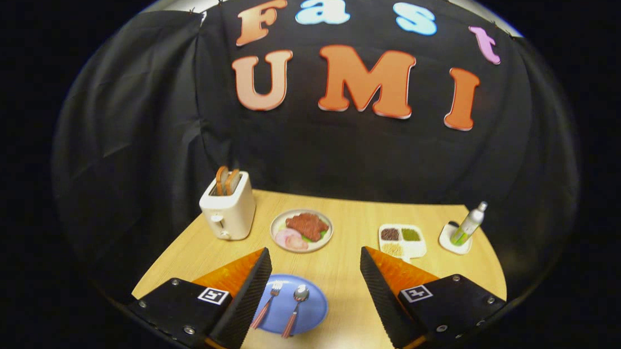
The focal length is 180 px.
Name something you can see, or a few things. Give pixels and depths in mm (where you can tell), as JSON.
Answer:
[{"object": "fork", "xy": [267, 304], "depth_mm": 307}, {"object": "wooden table", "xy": [345, 324]}, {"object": "toaster", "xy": [229, 210], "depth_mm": 445}, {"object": "spray bottle", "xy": [468, 223], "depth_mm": 379}, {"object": "blue plate", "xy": [311, 310], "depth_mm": 294}, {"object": "seasoning tray", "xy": [402, 240], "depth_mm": 487}]

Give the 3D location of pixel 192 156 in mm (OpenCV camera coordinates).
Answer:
(-622, -106, 820)

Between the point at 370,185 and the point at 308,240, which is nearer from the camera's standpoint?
the point at 308,240

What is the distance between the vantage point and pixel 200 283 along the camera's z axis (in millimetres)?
75

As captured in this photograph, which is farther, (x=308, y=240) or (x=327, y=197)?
(x=327, y=197)

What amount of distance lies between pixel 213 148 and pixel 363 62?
2.744ft

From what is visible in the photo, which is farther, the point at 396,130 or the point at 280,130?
the point at 280,130

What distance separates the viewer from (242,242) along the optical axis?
51.1cm

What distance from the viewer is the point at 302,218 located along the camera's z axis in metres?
0.59

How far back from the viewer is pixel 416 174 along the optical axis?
2.298 feet

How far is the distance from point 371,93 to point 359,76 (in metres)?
0.08

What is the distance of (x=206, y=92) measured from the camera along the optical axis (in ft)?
2.33

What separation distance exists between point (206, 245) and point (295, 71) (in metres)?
0.77

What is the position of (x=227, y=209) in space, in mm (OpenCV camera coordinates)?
(-218, 105, 441)

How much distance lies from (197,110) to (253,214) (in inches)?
26.05

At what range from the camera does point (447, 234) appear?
1.576ft

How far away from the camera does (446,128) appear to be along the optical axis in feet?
1.83

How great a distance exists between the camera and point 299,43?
0.53 metres
